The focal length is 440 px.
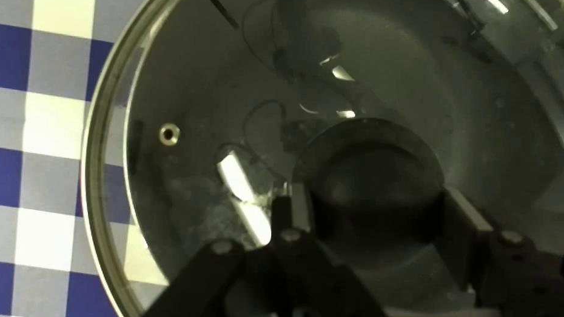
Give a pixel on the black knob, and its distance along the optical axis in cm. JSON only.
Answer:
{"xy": [375, 180], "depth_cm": 15.3}

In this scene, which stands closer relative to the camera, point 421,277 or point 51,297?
point 421,277

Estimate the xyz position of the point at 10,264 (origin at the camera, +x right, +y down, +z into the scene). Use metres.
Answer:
(-0.206, 0.081, 0.340)

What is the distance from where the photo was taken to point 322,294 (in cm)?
9.4

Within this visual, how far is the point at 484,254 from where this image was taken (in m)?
0.127

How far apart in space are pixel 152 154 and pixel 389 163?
0.114m

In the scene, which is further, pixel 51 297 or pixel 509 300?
pixel 51 297

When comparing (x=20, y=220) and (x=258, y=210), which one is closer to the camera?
(x=258, y=210)

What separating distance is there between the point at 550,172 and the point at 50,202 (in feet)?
1.061

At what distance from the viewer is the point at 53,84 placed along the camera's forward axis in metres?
0.318

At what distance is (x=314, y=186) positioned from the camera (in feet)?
0.521

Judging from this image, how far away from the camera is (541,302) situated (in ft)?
0.303

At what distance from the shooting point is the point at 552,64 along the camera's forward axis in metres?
0.197

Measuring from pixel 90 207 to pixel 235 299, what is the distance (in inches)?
5.10

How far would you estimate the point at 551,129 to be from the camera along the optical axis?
0.201 m

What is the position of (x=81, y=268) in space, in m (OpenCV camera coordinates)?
(-0.153, 0.084, 0.342)

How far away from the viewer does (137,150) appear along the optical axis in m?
0.211

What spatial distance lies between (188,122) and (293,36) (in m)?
0.063
